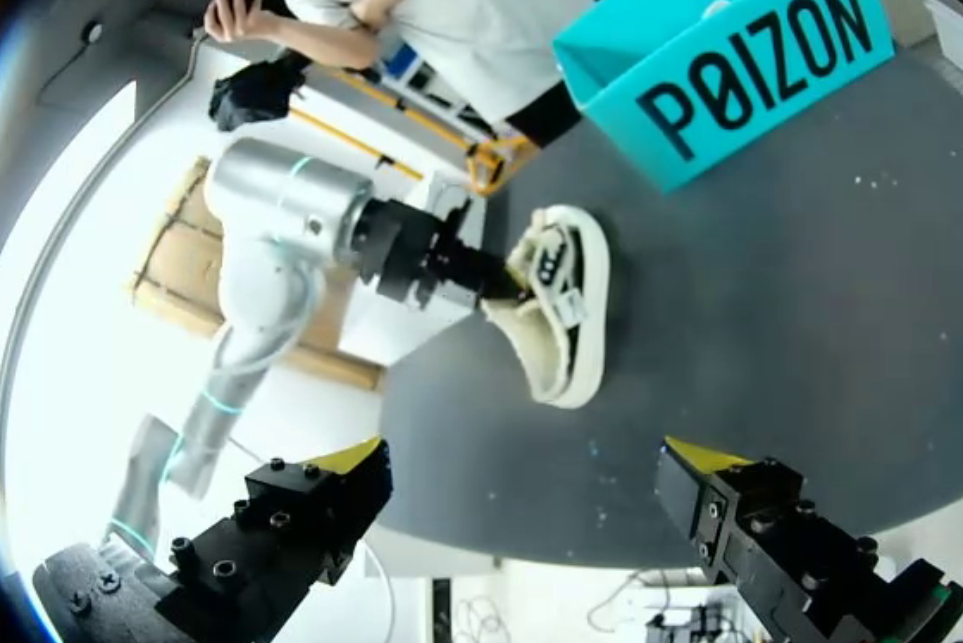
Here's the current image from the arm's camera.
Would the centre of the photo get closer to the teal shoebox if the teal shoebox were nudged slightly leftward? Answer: Yes.
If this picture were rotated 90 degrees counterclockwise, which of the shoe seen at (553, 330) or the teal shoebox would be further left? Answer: The teal shoebox.
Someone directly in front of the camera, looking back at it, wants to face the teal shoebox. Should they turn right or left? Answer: Left.
